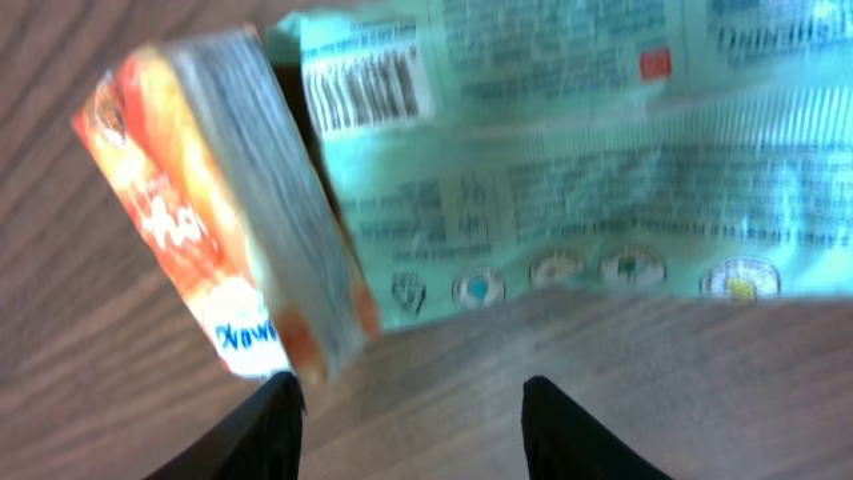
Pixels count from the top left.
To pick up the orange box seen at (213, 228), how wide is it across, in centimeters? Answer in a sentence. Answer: The orange box seen at (213, 228) is approximately 4.0 centimeters in width.
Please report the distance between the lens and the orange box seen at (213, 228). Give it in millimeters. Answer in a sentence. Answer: The camera sees the orange box seen at (213, 228) at a depth of 85 millimeters.
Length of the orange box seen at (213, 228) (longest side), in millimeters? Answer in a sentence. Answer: The longest measurement of the orange box seen at (213, 228) is around 67 millimeters.
